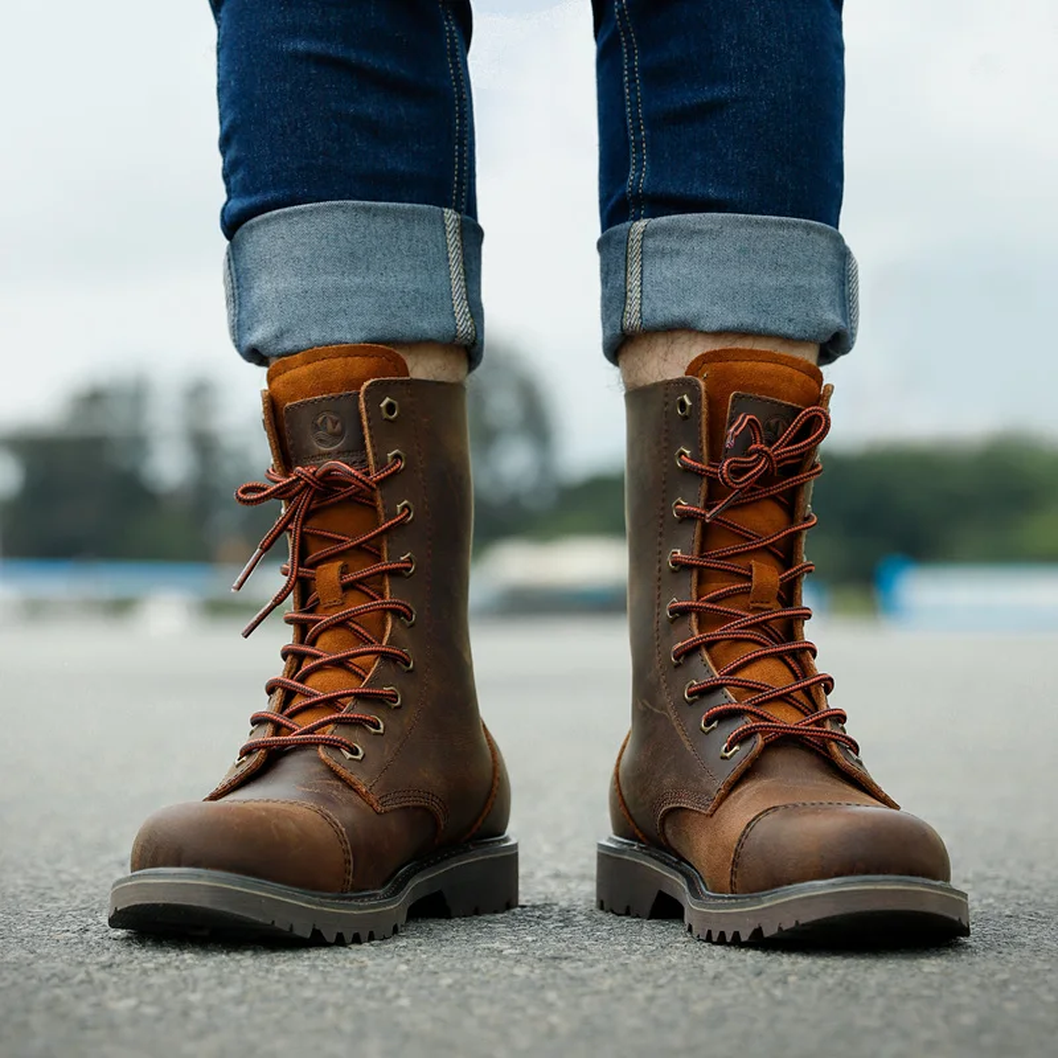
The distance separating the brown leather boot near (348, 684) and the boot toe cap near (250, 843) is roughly 13 cm.
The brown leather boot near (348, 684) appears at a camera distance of 121 cm.
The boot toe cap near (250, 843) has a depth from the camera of 112 cm.
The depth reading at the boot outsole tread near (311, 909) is 113 cm.
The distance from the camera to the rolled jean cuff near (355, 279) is 123 cm.
